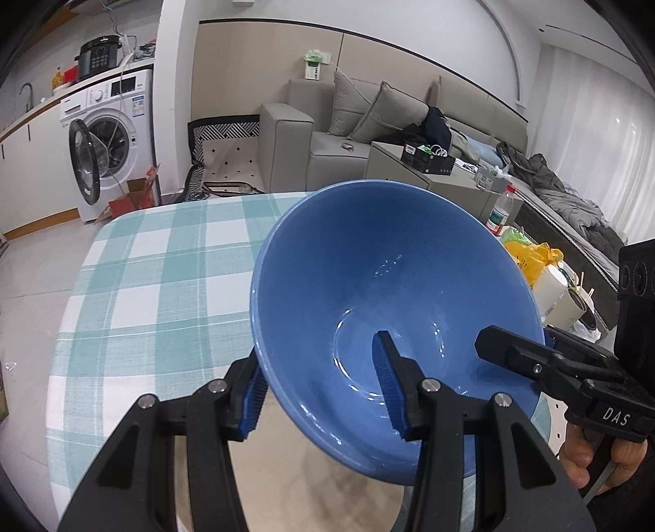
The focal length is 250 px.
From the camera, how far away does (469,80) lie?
5.370 feet

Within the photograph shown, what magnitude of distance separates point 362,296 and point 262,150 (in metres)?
1.48

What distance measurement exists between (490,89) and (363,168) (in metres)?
2.21

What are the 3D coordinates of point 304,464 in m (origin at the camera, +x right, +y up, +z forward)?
(-0.019, -0.171, 0.175)

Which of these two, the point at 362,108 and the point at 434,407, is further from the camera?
the point at 362,108

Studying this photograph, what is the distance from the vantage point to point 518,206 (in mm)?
961

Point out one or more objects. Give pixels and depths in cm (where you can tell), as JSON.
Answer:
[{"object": "washing machine", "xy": [107, 143]}, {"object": "checked table", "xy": [164, 287], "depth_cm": 31.0}, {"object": "grey sofa", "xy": [323, 128], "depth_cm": 159.9}, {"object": "beige plate", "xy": [307, 483], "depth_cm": 16.1}, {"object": "yellow bag", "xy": [531, 254], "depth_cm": 56.9}, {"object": "bottle", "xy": [500, 208], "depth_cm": 69.0}]

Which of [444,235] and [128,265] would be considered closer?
[444,235]

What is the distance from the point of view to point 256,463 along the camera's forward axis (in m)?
0.17

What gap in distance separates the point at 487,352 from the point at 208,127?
1937mm

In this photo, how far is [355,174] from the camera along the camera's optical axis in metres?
1.26

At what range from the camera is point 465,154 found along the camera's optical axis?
1341mm

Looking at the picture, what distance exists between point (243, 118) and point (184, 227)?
1.51 m

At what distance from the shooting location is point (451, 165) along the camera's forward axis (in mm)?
790

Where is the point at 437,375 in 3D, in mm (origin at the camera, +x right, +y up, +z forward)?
(79, -73, 155)

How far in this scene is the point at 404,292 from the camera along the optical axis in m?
0.18

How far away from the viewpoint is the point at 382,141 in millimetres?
1402

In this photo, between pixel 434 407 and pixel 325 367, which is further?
pixel 325 367
